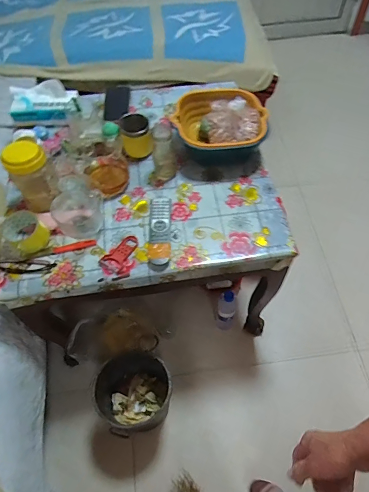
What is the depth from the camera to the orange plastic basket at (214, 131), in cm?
98.7
